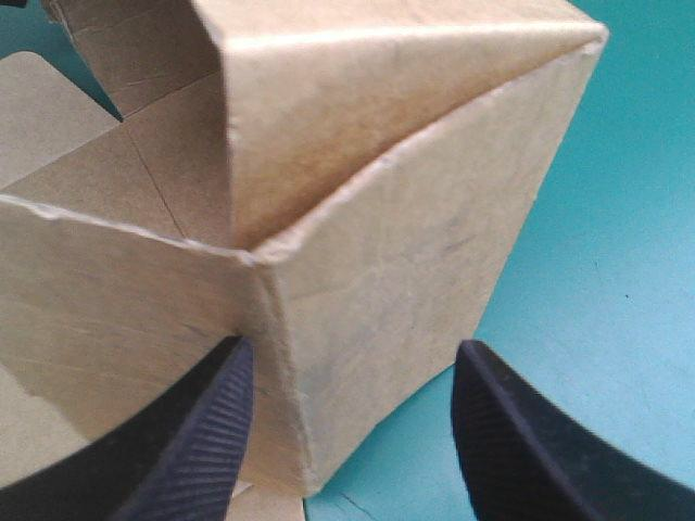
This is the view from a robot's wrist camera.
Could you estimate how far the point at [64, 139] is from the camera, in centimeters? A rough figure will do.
About 35 centimeters.
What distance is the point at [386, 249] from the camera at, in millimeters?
It's about 139 millimeters away.
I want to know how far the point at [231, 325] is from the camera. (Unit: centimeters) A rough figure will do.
The point at [231, 325] sits about 13 centimeters away.
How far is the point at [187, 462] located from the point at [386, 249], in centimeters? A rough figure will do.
Close to 8 centimeters.
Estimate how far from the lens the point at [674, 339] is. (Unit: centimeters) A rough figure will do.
Estimated at 27 centimeters.
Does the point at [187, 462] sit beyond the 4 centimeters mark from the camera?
yep
